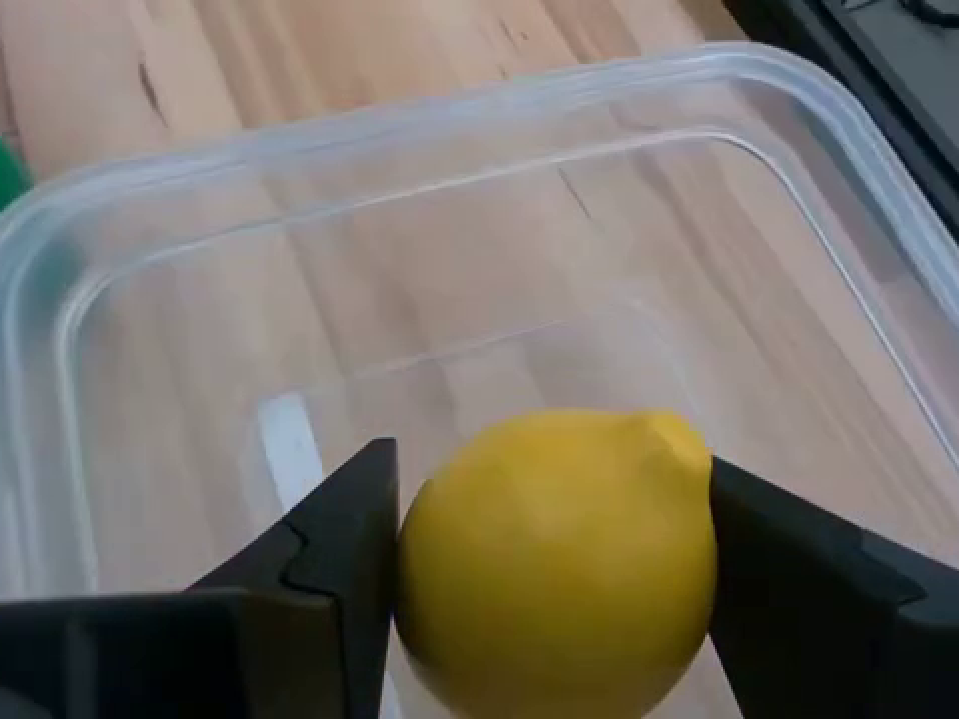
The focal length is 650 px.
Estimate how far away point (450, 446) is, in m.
0.170
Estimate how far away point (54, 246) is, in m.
0.106
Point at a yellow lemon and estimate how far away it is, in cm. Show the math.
Location: (558, 542)
Edge pixels: (400, 564), (714, 564)
Apparent size = 714 - 400 = 314 px
Actual size ~ 4.2 cm
Depth = focal length * actual size / apparent size = 650 * 4.2 / 314 = 8.7 cm
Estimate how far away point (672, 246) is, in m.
0.201
